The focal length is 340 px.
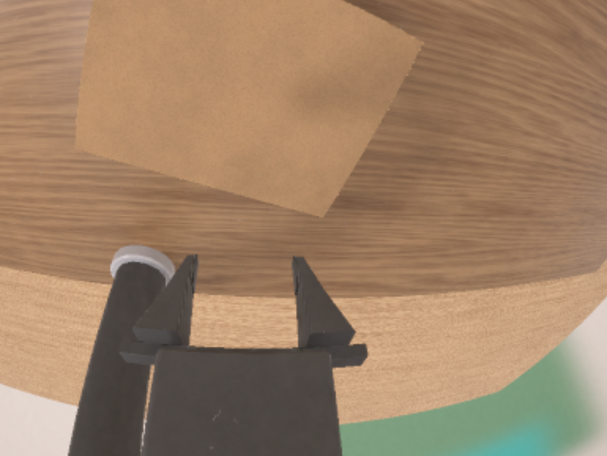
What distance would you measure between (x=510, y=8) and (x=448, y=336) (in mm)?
2724

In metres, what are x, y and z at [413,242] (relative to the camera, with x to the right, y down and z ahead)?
(0.156, 0.022, 0.465)

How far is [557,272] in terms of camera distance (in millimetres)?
631

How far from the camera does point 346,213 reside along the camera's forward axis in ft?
1.345

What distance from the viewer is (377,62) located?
236 mm

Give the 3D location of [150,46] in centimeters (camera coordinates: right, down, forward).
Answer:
(-10.7, -13.0, 20.1)

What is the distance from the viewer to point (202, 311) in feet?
6.044

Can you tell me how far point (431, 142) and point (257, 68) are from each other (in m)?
0.219

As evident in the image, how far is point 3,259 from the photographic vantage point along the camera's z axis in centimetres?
40.0

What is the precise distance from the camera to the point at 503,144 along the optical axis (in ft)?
1.216

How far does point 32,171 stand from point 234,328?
6.019 feet

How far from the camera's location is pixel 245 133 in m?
0.263

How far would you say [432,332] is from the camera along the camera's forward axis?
2.417m

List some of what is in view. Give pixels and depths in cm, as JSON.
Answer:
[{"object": "box", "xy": [232, 74], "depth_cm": 22.8}]

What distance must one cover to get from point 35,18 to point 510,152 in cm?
55.0
